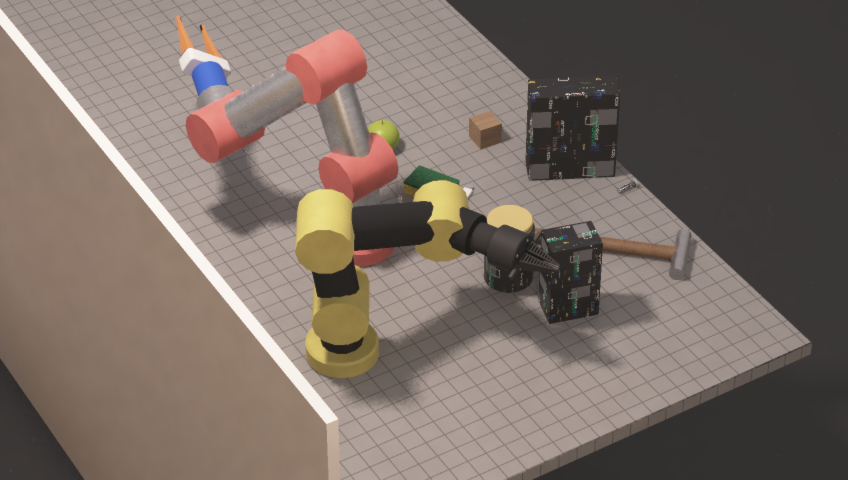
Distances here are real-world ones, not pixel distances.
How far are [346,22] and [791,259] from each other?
124.8 cm

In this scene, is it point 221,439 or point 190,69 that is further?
point 190,69

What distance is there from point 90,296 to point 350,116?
0.64 metres

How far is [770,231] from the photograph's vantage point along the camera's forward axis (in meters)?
5.59

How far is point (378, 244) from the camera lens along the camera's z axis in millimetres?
4035

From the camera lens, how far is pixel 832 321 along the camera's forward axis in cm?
535.4

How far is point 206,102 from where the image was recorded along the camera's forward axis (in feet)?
14.16

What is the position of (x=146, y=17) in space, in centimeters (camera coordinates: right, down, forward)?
(-55.9, -44.8, 492.7)

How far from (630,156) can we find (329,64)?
5.797 feet

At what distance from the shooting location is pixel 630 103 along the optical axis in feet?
19.53

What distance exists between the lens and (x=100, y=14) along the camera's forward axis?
194.31 inches

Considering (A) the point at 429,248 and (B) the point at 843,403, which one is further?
(B) the point at 843,403

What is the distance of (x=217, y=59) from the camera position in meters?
4.42

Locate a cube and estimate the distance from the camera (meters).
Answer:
[485,130], 4.577 meters

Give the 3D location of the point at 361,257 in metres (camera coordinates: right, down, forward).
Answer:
(-0.111, 0.031, 4.328)

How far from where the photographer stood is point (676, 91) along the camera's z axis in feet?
19.65

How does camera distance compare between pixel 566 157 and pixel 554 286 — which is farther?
pixel 566 157

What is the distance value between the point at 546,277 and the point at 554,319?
3.25 inches
